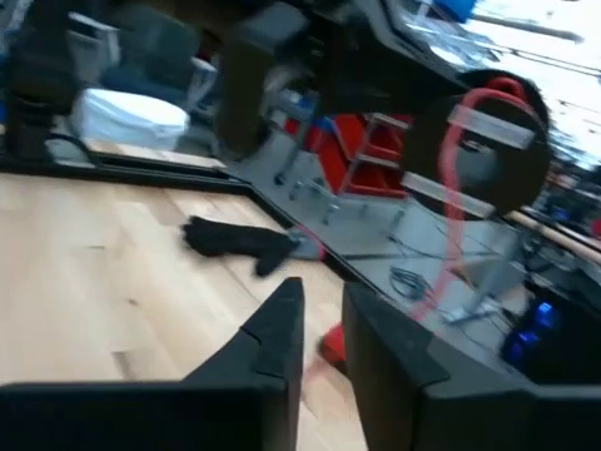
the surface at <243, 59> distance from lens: 5.5in
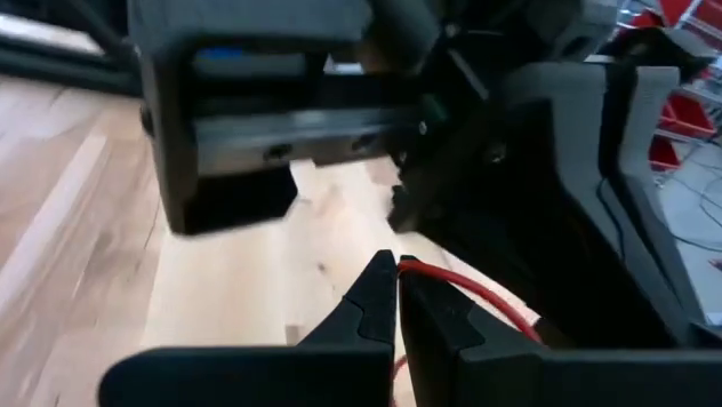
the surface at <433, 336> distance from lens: 2.8in
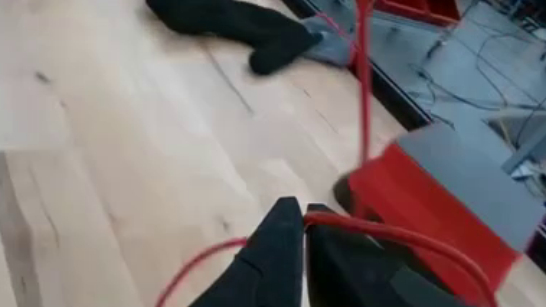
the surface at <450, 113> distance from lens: 118.2in
